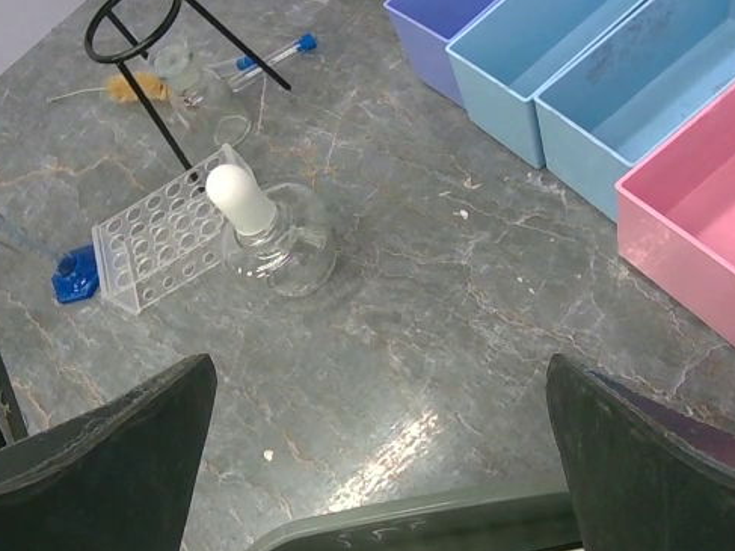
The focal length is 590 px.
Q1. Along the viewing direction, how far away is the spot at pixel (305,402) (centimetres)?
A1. Around 38.1cm.

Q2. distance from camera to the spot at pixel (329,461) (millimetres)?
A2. That's 357mm.

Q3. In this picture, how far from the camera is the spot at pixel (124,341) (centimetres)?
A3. It's roughly 46.2cm from the lens.

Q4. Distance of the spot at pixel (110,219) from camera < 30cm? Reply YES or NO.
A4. NO

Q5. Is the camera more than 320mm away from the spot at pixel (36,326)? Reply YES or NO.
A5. YES

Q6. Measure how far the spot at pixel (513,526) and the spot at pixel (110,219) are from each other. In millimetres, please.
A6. Approximately 398mm.

